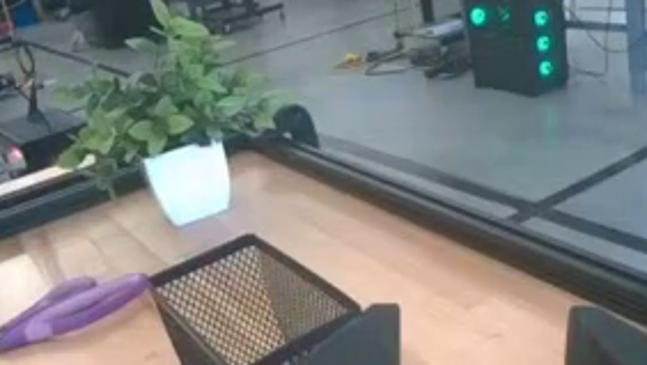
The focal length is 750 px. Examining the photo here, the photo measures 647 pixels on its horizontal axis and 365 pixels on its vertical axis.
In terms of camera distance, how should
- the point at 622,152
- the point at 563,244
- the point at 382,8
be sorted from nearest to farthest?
the point at 563,244 < the point at 622,152 < the point at 382,8

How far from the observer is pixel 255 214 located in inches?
25.73

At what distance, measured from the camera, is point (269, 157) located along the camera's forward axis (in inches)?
30.91

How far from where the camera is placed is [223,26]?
4.873 meters

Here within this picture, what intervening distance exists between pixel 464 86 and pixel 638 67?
963 mm

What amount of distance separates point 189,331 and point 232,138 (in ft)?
1.743

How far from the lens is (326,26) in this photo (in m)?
4.889

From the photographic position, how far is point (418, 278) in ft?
1.590

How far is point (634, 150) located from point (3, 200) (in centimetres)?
248.4

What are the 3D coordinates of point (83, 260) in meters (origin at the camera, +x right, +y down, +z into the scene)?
(-0.195, 0.065, 0.639)

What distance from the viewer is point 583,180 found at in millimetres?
2608

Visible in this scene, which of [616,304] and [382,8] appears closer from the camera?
[616,304]

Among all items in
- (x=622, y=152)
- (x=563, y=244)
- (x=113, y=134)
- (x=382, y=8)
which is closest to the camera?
(x=563, y=244)

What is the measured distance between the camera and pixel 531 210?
8.108 ft

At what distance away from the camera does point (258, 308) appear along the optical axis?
369mm

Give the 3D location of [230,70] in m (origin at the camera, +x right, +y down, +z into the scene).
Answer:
(-0.075, -0.094, 0.646)

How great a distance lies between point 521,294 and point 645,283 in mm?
75

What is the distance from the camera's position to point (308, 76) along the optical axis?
491.0 centimetres

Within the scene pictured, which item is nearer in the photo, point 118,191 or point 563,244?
point 563,244

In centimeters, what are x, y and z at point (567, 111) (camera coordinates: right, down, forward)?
(112.1, -32.7, 331.4)

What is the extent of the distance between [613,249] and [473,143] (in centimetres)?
113.3

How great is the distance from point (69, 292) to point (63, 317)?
0.038 metres
